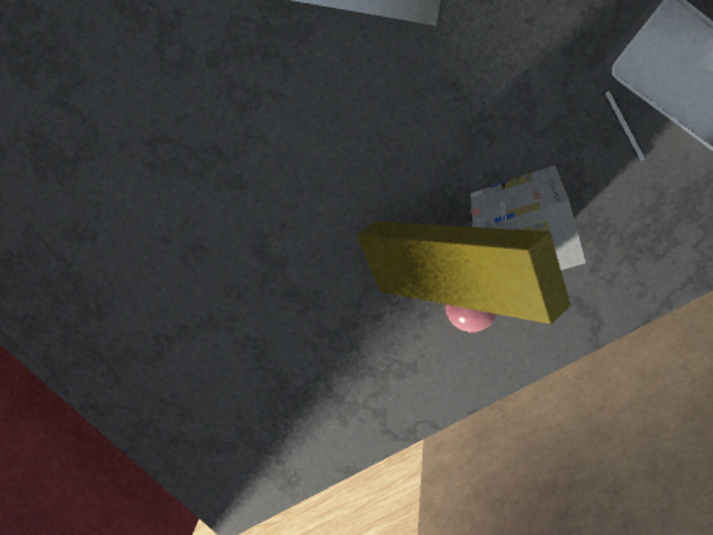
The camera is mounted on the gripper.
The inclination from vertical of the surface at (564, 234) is 90 degrees.
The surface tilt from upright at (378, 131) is 90 degrees.
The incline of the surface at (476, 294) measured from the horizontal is 43 degrees.
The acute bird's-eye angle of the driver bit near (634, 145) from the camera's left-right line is 54 degrees.
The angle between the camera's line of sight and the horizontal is 63 degrees.
